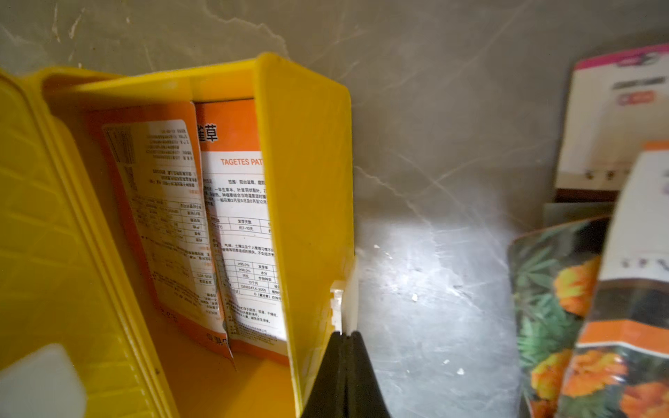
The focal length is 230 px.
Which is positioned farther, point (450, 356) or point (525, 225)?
point (450, 356)

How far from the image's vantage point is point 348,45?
10.8cm

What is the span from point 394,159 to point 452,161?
2.6 centimetres

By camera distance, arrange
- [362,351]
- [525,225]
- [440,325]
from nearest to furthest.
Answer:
[362,351], [525,225], [440,325]

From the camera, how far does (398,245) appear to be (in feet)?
0.43

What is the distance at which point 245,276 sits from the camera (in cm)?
14.3

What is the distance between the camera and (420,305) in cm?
13.7

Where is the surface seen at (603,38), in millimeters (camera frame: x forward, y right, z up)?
(80, 90, 55)

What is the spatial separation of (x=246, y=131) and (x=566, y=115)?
0.14 m

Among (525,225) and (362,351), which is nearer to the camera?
(362,351)

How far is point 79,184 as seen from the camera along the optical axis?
8.2 centimetres

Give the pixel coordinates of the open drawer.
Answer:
(310, 182)

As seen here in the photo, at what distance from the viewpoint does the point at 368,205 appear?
0.422ft

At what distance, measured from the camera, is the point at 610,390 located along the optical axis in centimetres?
9.5

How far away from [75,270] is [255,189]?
70mm

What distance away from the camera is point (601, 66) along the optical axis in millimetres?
81

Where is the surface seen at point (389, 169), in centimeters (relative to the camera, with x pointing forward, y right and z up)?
(11.9, 2.5, 1.9)

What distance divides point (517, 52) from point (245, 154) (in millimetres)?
123
